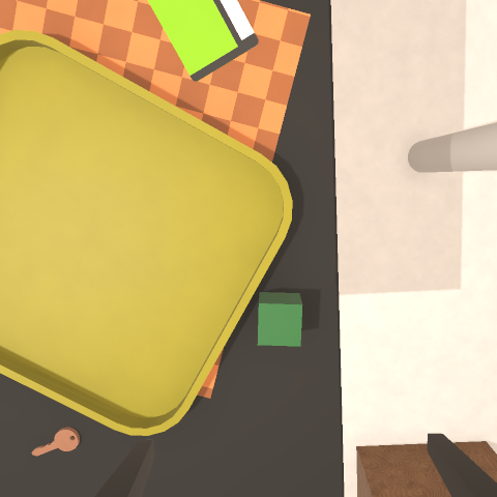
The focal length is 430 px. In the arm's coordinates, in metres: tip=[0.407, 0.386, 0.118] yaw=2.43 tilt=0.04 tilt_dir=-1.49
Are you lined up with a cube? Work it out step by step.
Cube: pixel (280, 319)
Where the gripper would land: (280, 315)
Gap right in the picture ≈ 0.000 m
Gap up in the picture ≈ -0.003 m
Picture right, in the arm's axes = (cos(yaw), sin(yaw)) = (cos(2.43), sin(2.43)) = (-0.757, 0.653)
Picture up, in the arm's axes = (-sin(yaw), cos(yaw)) = (-0.653, -0.757)
Move = gap right × picture right + gap up × picture up = 0.000 × (-0.757, 0.653) + (-0.003) × (-0.653, -0.757) = (0.002, 0.002) m
Target = tip + move = (0.407, 0.386) + (0.002, 0.002) = (0.409, 0.388) m
Length of the move = √(0.002² + 0.002²) = 0.003 m
Lined up (within 0.02 m)? 0.003 < 0.02, so yes
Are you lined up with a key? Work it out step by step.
Key: pixel (60, 441)
Where the gripper would land: (280, 315)
Gap right in the picture ≈ -0.179 m
Gap up in the picture ≈ -0.113 m
Picture right, in the arm's axes = (cos(yaw), sin(yaw)) = (cos(2.43), sin(2.43)) = (-0.757, 0.653)
Picture up, in the arm's axes = (-sin(yaw), cos(yaw)) = (-0.653, -0.757)
Move = gap right × picture right + gap up × picture up = -0.179 × (-0.757, 0.653) + (-0.113) × (-0.653, -0.757) = (0.209, -0.031) m
Target = tip + move = (0.407, 0.386) + (0.209, -0.031) = (0.616, 0.355) m
Length of the move = √(0.209² + (-0.031)²) = 0.211 m
Lined up (within 0.02 m)? 0.211 ≥ 0.02, so no
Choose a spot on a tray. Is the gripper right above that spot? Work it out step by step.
Tray: pixel (93, 233)
Where the gripper would land: (280, 315)
Gap right in the picture ≈ -0.138 m
Gap up in the picture ≈ 0.056 m
Picture right, in the arm's axes = (cos(yaw), sin(yaw)) = (cos(2.43), sin(2.43)) = (-0.757, 0.653)
Picture up, in the arm's axes = (-sin(yaw), cos(yaw)) = (-0.653, -0.757)
Move = gap right × picture right + gap up × picture up = -0.138 × (-0.757, 0.653) + 0.056 × (-0.653, -0.757) = (0.068, -0.133) m
Target = tip + move = (0.407, 0.386) + (0.068, -0.133) = (0.475, 0.253) m
Length of the move = √(0.068² + (-0.133)²) = 0.149 m
Lined up (within 0.02 m)? 0.149 ≥ 0.02, so no
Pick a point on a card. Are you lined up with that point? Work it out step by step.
Card: pixel (205, 32)
Where the gripper would land: (280, 315)
Gap right in the picture ≈ -0.050 m
Gap up in the picture ≈ 0.196 m
Picture right, in the arm's axes = (cos(yaw), sin(yaw)) = (cos(2.43), sin(2.43)) = (-0.757, 0.653)
Picture up, in the arm's axes = (-sin(yaw), cos(yaw)) = (-0.653, -0.757)
Move = gap right × picture right + gap up × picture up = -0.050 × (-0.757, 0.653) + 0.196 × (-0.653, -0.757) = (-0.090, -0.181) m
Target = tip + move = (0.407, 0.386) + (-0.090, -0.181) = (0.317, 0.205) m
Length of the move = √((-0.090)² + (-0.181)²) = 0.202 m
Lined up (within 0.02 m)? 0.202 ≥ 0.02, so no
